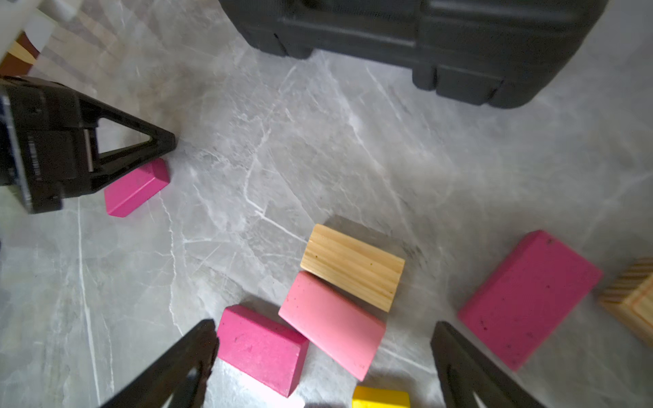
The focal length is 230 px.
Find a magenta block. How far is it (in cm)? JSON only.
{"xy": [261, 349], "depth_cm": 14.7}
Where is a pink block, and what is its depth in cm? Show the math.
Pixel: (332, 325)
Edge pixels: (288, 293), (375, 353)
Apparent size = sqrt((375 - 288)**2 + (353 - 293)**2) = 106 px
Physical size ~ 6.1 cm
Distance = focal length * physical size / apparent size = 230 * 6.1 / 106 = 13.2 cm
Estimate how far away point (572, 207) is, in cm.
12.6
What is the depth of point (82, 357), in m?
0.202
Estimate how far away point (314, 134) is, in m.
0.184
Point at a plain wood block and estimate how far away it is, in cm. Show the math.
Pixel: (353, 266)
Edge pixels: (306, 247), (397, 286)
Apparent size = sqrt((397 - 306)**2 + (286 - 247)**2) = 99 px
Physical size ~ 6.0 cm
Distance = focal length * physical size / apparent size = 230 * 6.0 / 99 = 13.9 cm
